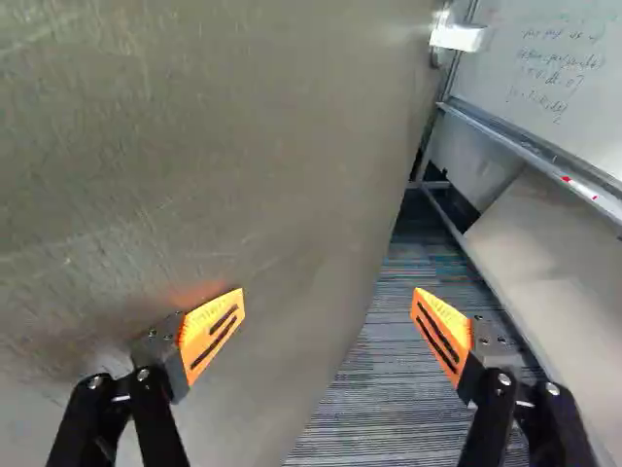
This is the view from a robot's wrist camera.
Operator: What is the distance between the camera and the point at [419, 451]?
Robot: 75.3 cm
Operator: Can you tell how far the point at [80, 449] is from the camera?
Robot: 7.5 cm
Operator: How distant is the point at [153, 413] from the point at [458, 357]?
Robot: 14.2 cm
Operator: Next: the point at [506, 133] or the tray ledge @ [535, 150], which is closer to the camera?
Robot: The tray ledge @ [535, 150]
Operator: Find the depth of the point at [537, 262].
Robot: 100.0 cm
Operator: Taking depth into account, what's the distance between the point at [506, 133] and the tray ledge @ [535, 150]?
Robot: 18.3 cm
